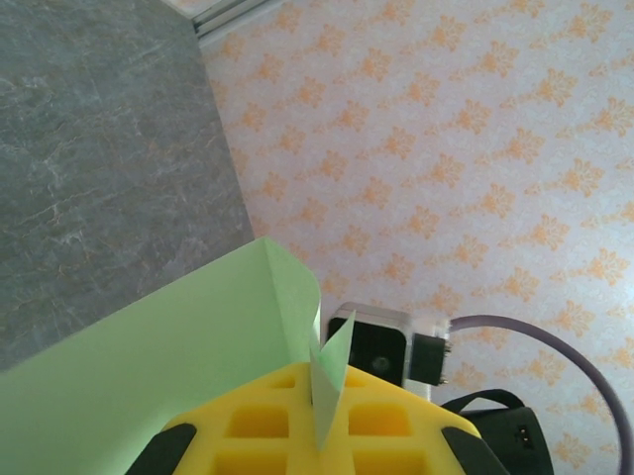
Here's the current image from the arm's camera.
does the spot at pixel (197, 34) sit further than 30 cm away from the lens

Yep

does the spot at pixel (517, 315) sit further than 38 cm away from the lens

Yep

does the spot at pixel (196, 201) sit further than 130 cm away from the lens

Nope

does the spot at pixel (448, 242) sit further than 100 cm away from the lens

Nope

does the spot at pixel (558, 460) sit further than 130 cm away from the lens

Nope

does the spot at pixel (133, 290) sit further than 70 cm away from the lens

Nope

